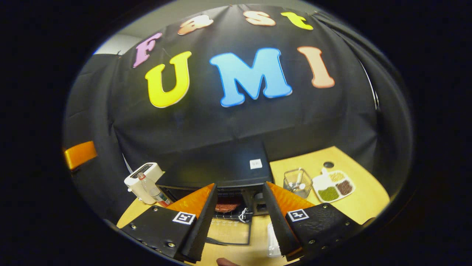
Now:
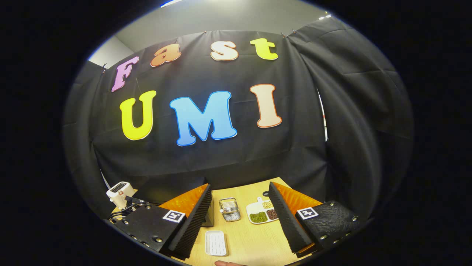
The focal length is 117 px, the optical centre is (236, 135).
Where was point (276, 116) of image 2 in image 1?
[329, 77]
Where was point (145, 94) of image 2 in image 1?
[177, 56]
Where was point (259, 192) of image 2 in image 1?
[320, 163]
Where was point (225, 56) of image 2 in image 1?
[263, 22]
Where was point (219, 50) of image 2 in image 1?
[254, 17]
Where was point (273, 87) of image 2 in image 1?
[319, 50]
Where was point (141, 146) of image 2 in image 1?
[173, 116]
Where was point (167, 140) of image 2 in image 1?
[208, 101]
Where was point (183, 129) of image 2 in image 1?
[228, 86]
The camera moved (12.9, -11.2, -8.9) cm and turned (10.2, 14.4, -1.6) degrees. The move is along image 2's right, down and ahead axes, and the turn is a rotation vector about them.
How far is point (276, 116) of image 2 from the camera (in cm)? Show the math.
Match in image 1: (329, 77)
Lens distortion: too large to triangulate
Depth by eye ≈ 62.5 cm
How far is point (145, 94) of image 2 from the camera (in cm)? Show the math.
Match in image 1: (177, 56)
Lens distortion: too large to triangulate
Depth by eye ≈ 48.3 cm
